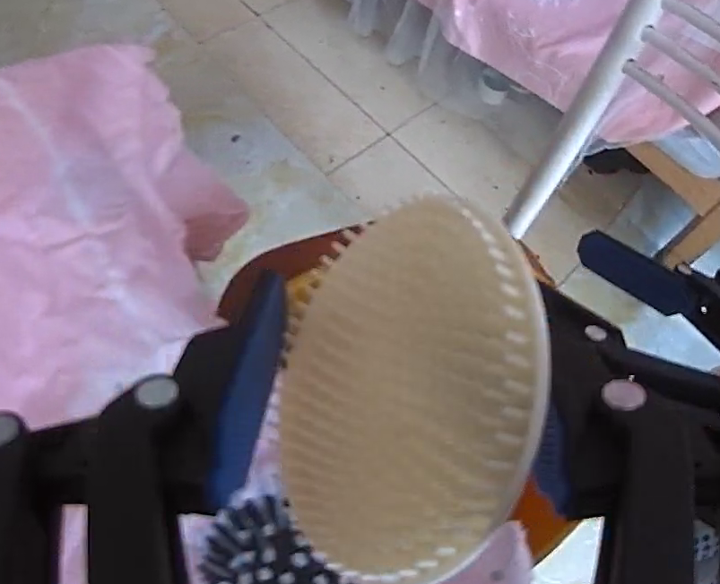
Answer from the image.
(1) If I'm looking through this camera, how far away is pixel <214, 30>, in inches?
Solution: About 49.0 inches
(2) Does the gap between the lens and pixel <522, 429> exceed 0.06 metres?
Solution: Yes
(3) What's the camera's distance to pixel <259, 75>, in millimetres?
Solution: About 1207 millimetres
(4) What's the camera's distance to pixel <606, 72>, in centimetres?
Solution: About 42.1 centimetres
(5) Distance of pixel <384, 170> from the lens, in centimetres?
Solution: About 114.9 centimetres
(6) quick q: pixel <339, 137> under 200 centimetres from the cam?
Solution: Yes
